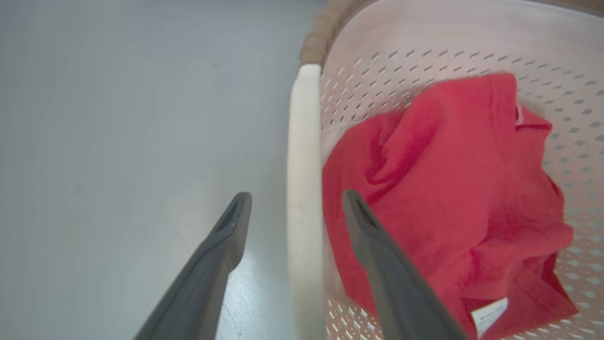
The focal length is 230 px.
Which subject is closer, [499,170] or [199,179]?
[499,170]

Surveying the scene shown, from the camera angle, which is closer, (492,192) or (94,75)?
(492,192)

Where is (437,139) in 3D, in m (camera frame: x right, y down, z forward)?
(0.108, -0.031, 0.179)

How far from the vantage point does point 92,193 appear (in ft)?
0.819

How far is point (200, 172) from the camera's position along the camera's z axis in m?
0.261

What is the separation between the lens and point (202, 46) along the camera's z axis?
276 mm

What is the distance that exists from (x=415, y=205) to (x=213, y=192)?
0.203 metres

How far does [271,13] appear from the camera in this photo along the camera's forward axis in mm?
288

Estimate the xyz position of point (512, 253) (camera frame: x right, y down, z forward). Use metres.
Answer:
(0.157, 0.056, 0.164)

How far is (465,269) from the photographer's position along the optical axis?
169 mm

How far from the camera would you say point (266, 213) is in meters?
0.255

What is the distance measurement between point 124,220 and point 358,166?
0.254m

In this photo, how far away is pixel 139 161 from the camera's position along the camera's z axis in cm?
25.7

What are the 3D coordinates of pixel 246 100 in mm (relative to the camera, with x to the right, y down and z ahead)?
(-64, -93, 274)

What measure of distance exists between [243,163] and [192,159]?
0.058 metres

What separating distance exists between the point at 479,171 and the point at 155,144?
1.040 ft

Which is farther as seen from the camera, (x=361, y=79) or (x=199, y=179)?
(x=199, y=179)

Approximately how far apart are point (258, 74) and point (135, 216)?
0.214 metres

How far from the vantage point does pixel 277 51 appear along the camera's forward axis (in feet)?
0.929

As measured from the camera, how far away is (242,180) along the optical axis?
0.263 metres

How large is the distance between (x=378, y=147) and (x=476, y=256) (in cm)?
11.4
